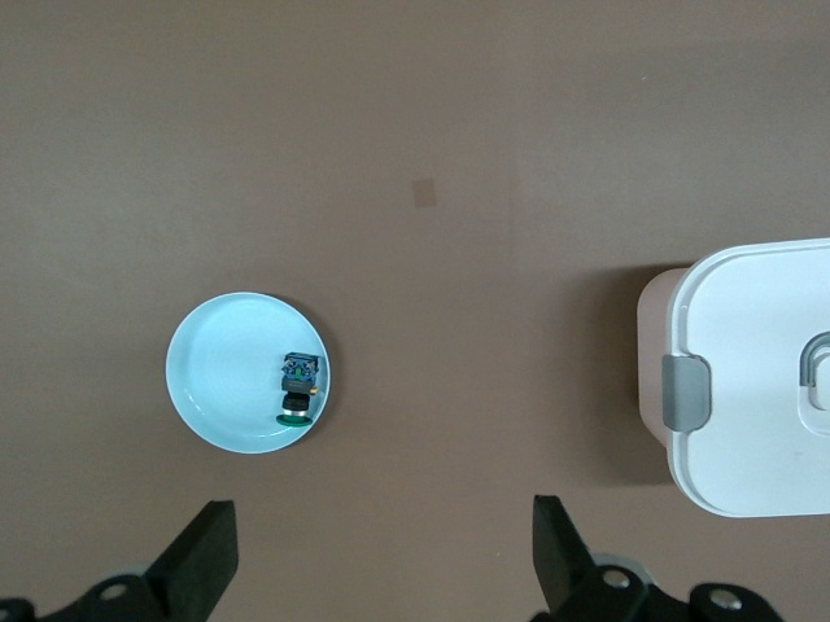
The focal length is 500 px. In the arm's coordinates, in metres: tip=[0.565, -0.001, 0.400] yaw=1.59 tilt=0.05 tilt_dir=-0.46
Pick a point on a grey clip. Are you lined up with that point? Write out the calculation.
Grey clip: at (687, 393)
Spot straight below the gripper: (418, 324)
Error right in the image ≈ 0.226 m
Error up in the image ≈ -0.037 m
Image right, in the arm's axes = (cos(yaw), sin(yaw)) = (cos(1.59), sin(1.59)) = (-0.019, 1.000)
Image up, in the arm's axes = (-sin(yaw), cos(yaw)) = (-1.000, -0.019)
Move = error right * image right + error up * image up = 0.226 * (-0.019, 1.000) + (-0.037) * (-1.000, -0.019) = (0.033, 0.227) m
Goal = tip + move = (0.565, -0.001) + (0.033, 0.227) = (0.598, 0.226) m
Length of the move = sqrt(0.033^2 + 0.227^2) = 0.229 m
Lined up (within 0.02 m)? 0.229 >= 0.02, so no
